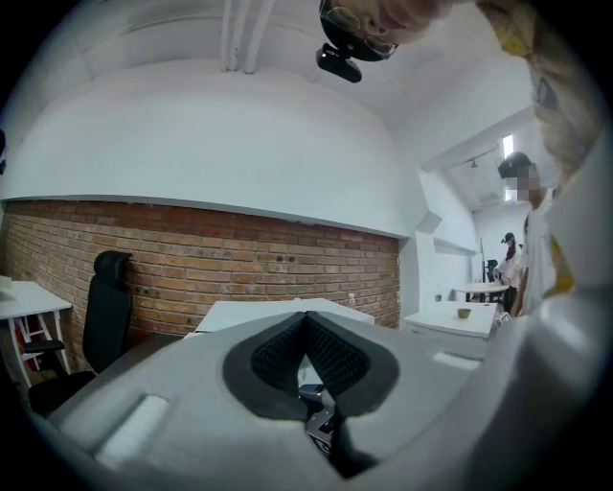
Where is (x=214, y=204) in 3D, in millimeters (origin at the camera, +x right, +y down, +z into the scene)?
(-444, -185, 607)

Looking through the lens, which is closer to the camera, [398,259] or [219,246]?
[219,246]

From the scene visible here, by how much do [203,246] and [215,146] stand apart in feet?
1.804

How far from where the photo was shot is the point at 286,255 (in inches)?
32.84

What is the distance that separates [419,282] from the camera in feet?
3.523

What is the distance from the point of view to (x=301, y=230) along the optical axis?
89.6cm

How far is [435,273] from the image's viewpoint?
1220 mm

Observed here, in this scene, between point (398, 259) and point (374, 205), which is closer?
point (374, 205)

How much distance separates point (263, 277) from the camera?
76.1cm

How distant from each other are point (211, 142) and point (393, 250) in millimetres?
1604

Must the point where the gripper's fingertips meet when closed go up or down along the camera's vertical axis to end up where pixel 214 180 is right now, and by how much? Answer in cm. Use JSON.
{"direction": "up", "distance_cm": 36.0}

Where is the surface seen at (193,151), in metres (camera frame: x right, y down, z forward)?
(-0.596, -0.482, 0.569)

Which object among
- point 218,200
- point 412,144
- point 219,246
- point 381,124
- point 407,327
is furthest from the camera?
point 381,124

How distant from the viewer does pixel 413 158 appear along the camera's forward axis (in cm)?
120.3

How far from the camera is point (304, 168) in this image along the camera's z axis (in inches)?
32.06

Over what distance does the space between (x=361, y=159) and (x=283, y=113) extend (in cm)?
70.1

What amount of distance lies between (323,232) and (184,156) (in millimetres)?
930

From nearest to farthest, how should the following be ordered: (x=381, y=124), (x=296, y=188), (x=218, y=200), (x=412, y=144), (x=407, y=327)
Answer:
(x=218, y=200) → (x=296, y=188) → (x=407, y=327) → (x=412, y=144) → (x=381, y=124)

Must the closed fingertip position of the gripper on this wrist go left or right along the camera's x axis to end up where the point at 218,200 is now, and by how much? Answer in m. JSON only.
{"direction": "left", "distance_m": 0.423}

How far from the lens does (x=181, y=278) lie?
1.938 feet

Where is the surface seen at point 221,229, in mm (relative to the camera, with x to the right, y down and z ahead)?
(-460, -74, 709)

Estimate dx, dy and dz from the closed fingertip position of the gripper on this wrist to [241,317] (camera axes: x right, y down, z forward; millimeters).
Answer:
(-183, 146, 232)

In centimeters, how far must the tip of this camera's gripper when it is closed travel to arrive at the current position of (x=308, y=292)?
78.0

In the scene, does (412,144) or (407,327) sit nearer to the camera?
(407,327)

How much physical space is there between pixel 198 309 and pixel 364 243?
3.850 feet

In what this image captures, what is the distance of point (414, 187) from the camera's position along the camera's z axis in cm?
114.5

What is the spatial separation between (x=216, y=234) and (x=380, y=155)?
154.0 cm
